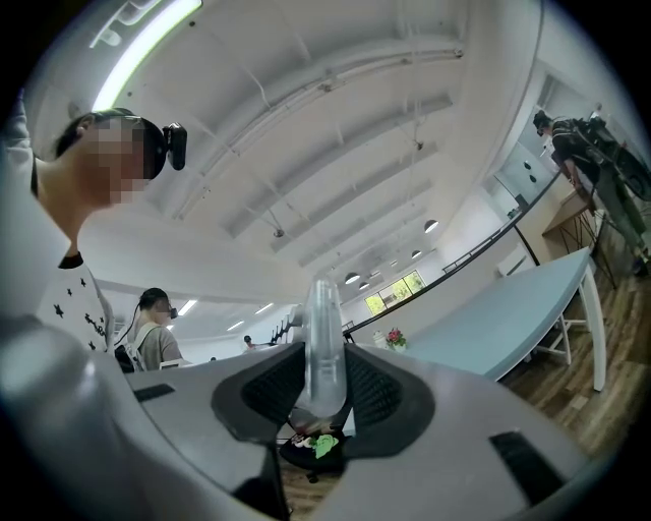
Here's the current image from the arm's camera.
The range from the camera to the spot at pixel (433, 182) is 164.9 in.
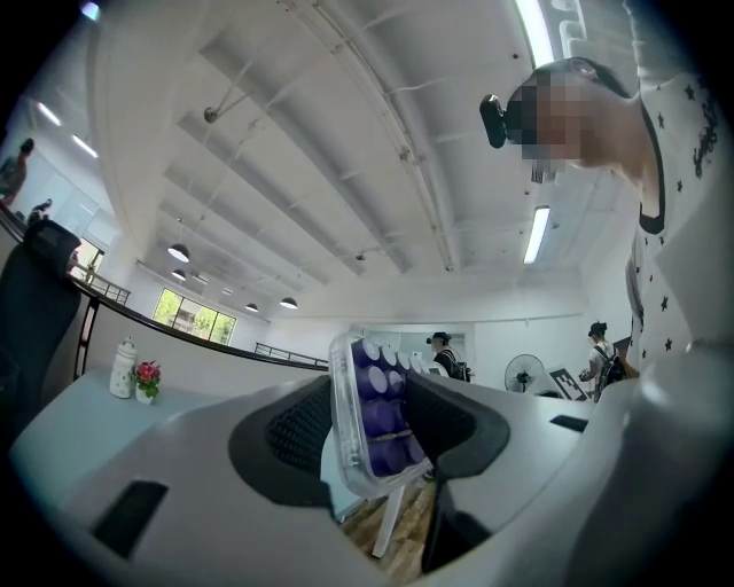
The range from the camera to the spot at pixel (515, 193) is 74.2 in.
